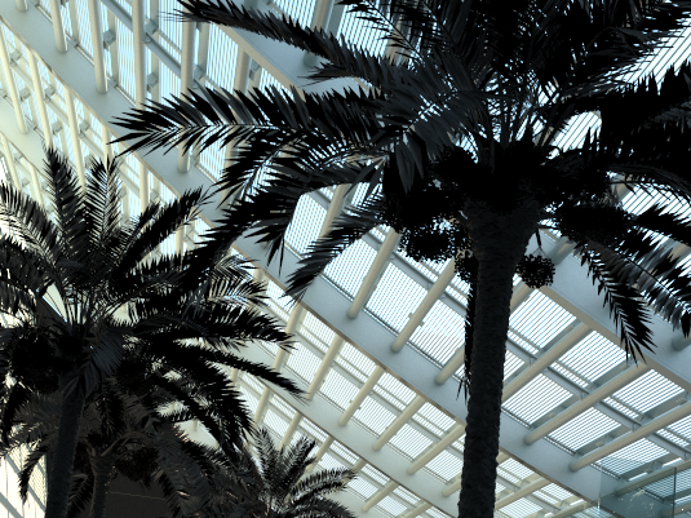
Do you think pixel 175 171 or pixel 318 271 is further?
pixel 175 171

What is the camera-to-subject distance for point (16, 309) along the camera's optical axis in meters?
12.6

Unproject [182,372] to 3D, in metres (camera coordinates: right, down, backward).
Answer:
(-1.84, 1.29, -12.91)

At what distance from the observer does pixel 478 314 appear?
7.82 m

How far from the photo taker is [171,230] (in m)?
14.0

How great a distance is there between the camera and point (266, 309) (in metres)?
23.1

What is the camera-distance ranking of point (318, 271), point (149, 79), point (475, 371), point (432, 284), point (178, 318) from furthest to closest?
1. point (149, 79)
2. point (432, 284)
3. point (178, 318)
4. point (318, 271)
5. point (475, 371)

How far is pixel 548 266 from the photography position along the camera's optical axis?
28.0ft

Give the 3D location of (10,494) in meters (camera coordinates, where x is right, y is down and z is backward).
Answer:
(-7.78, 5.45, -26.27)

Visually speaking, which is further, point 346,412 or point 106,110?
point 346,412

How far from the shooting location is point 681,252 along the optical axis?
12.3 m

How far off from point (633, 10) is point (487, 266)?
1.87 meters

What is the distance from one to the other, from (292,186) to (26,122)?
20.8m

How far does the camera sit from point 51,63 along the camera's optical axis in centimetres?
2069

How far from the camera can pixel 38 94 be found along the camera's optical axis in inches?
930

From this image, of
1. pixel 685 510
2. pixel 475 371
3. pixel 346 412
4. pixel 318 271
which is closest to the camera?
pixel 685 510

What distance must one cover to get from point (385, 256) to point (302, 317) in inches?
234

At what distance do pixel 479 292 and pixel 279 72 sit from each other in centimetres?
724

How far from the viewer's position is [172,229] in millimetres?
14033

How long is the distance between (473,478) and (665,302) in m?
3.05

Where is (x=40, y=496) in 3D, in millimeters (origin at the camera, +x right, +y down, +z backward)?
(-9070, 7046, -33525)

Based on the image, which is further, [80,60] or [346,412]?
[346,412]

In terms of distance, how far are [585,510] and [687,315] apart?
6.83ft
